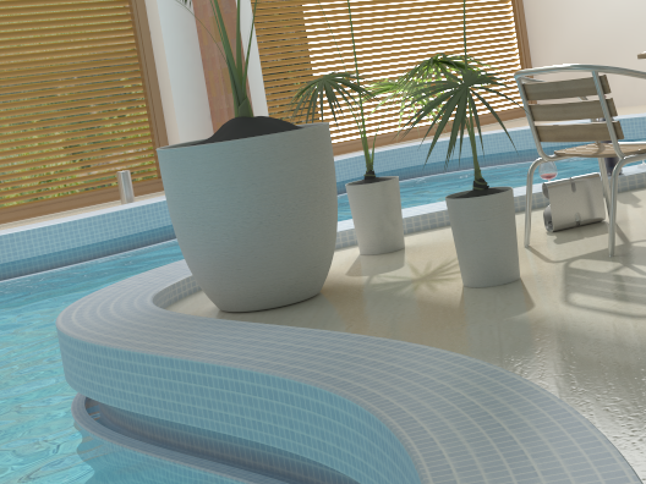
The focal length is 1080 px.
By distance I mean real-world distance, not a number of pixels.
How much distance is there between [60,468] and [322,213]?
125 centimetres

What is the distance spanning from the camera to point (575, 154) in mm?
4391

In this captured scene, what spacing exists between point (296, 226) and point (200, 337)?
70 cm

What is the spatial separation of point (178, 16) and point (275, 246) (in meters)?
6.92

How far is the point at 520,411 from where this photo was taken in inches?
86.8

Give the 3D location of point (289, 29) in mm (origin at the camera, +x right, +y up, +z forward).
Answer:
(-368, 2312, 11753)

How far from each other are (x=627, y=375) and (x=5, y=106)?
328 inches

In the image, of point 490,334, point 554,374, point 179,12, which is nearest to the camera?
point 554,374

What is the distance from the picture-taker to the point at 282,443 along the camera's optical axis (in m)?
2.87

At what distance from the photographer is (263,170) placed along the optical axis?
3.86 metres

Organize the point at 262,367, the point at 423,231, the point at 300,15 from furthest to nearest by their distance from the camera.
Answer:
the point at 300,15, the point at 423,231, the point at 262,367

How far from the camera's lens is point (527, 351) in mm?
2924

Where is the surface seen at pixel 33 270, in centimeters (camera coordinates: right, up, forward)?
(-210, -20, 815)

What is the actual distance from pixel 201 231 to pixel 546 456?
2.22 metres

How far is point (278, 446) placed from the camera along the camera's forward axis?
289 cm

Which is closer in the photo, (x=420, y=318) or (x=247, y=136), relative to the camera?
(x=420, y=318)

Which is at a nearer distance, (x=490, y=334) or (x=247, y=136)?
(x=490, y=334)

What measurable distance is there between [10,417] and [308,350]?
1668 millimetres

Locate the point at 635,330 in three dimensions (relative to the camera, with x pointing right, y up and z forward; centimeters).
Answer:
(86, -24, 294)

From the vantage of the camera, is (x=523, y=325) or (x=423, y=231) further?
(x=423, y=231)

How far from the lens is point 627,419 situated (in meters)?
2.28

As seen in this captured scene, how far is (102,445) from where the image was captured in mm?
3650

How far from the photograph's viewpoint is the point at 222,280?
4008mm
